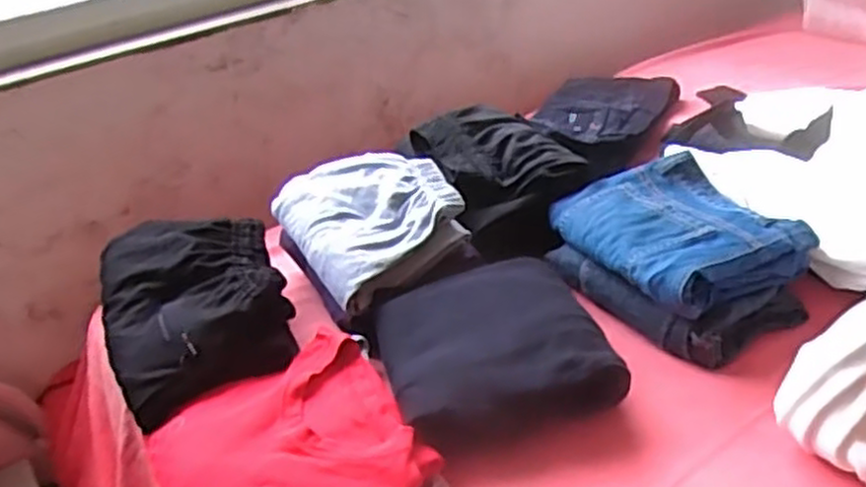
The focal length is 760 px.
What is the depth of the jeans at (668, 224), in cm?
86.3
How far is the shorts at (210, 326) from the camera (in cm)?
84.8
